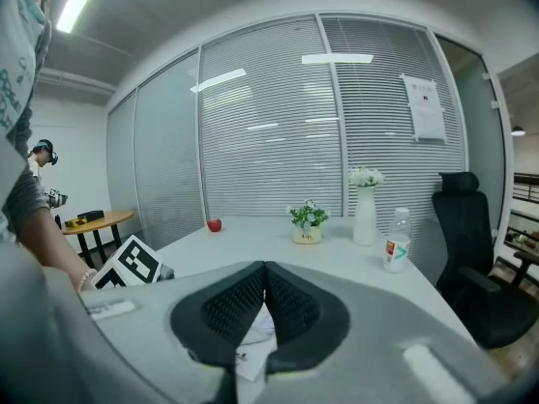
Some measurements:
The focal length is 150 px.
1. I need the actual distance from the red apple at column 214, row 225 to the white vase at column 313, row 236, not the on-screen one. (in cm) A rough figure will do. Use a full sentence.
Measured point to point, the red apple at column 214, row 225 and the white vase at column 313, row 236 are 54 cm apart.
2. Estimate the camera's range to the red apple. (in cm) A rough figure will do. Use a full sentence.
The red apple lies at roughly 81 cm from the camera.
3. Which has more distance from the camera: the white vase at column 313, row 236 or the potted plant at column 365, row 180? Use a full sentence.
In this photo, of the potted plant at column 365, row 180 and the white vase at column 313, row 236, the more distant one is the white vase.
